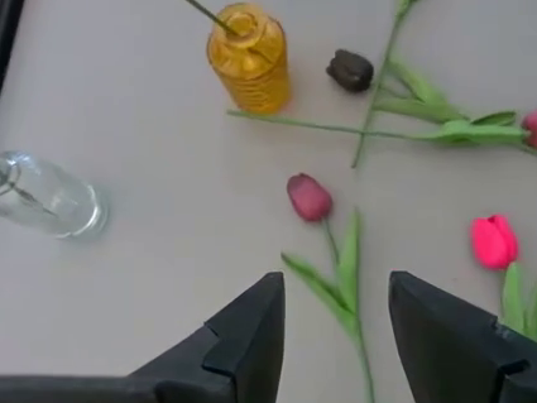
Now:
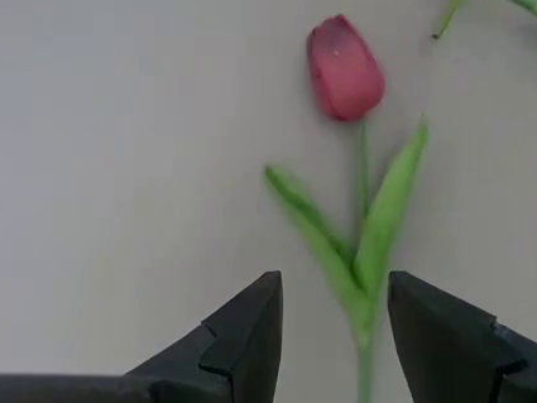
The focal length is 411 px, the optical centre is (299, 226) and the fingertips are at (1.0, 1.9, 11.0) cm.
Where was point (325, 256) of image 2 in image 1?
[322, 295]
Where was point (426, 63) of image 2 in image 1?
[357, 183]
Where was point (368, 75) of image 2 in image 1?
[319, 194]
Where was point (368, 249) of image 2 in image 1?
[344, 283]
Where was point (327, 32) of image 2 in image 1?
[294, 181]
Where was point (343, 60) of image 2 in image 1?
[303, 191]
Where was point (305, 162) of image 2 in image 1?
[300, 247]
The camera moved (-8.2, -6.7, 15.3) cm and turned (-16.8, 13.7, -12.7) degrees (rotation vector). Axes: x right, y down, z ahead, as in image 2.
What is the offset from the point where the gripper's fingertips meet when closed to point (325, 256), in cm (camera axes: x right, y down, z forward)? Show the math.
Match in image 1: (322, 295)
Lens distortion: small
With the camera's turn undone = (322, 295) rotated by (16.8, -13.7, 12.7) degrees = (221, 166)
Parallax in x = 221 - 325 = -104 px
Pixels from centre = 221 - 299 = -78 px
Depth = (focal length · move right - pixels from centre · move ahead) / parallax = (411 · (-8.2) - (-78) · 15.3) / (-104) = (-3370.2 - (-1193.4)) / (-104) = -2176.8 / (-104) = 20.9 cm
Right of the camera = (x - centre x) · depth / focal length = (325 - 299) · 20.9 / 411 = 1.3 cm
Down from the camera = (y - centre y) · depth / focal length = (256 - 226) · 20.9 / 411 = 1.5 cm
From the fingertips = (right, down, depth) - fingertips = (1.3, 1.5, 20.9) - (1.0, 1.9, 11.0) = (0.3, -0.4, 9.9) cm
Is that point where the fingertips would close? no
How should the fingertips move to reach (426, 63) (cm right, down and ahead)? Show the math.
Match in image 1: (357, 183)
Lens distortion: small
With the camera's turn undone = (357, 183) rotated by (16.8, -13.7, 12.7) degrees = (282, 59)
Parallax in x = 282 - 426 = -144 px
Pixels from centre = 282 - 299 = -17 px
Depth = (focal length · move right - pixels from centre · move ahead) / parallax = (411 · (-8.2) - (-17) · 15.3) / (-144) = (-3370.2 - (-260.1)) / (-144) = -3110.1 / (-144) = 21.6 cm
Right of the camera = (x - centre x) · depth / focal length = (426 - 299) · 21.6 / 411 = 6.7 cm
Down from the camera = (y - centre y) · depth / focal length = (63 - 226) · 21.6 / 411 = -8.6 cm
From the fingertips = (right, down, depth) - fingertips = (6.7, -8.6, 21.6) - (1.0, 1.9, 11.0) = (5.7, -10.5, 10.6) cm
Is that point where the fingertips would close? no
